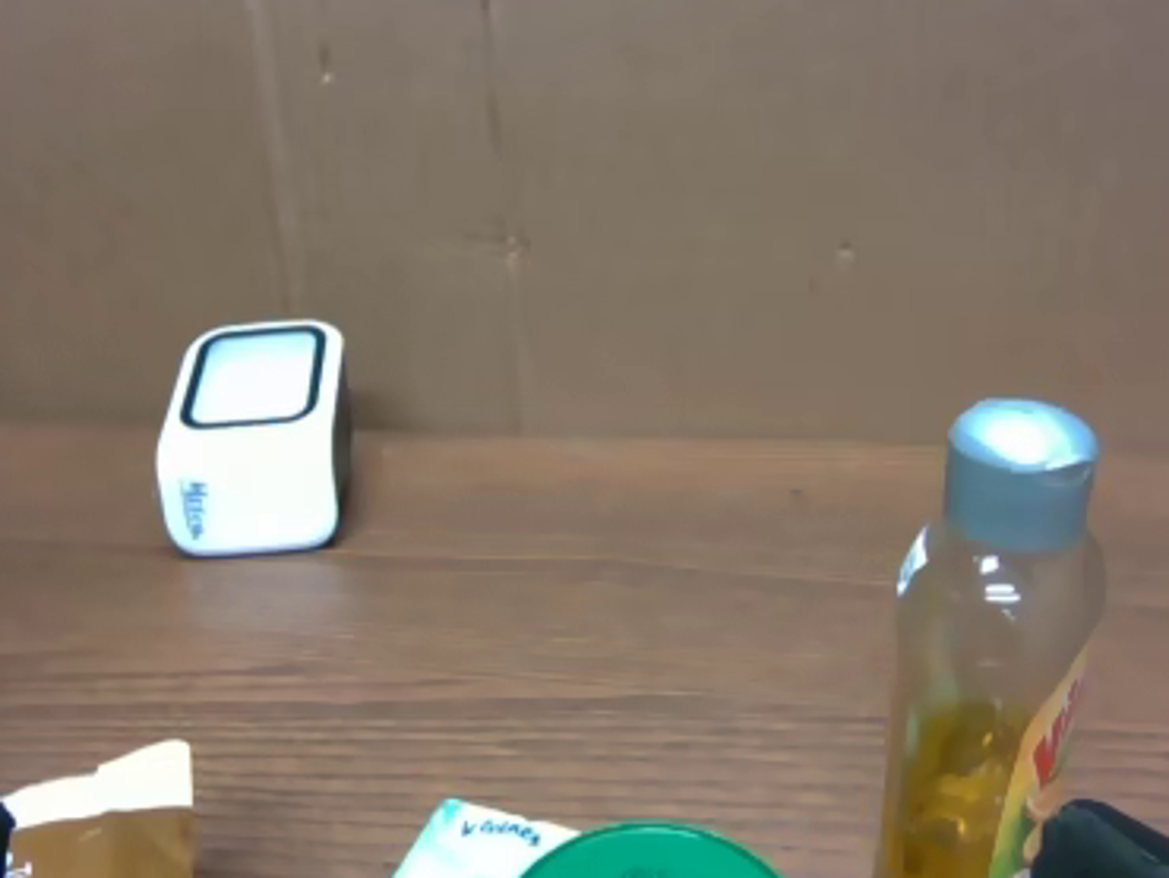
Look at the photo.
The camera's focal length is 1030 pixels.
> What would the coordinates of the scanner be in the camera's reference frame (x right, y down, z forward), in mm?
(-148, -18, 517)
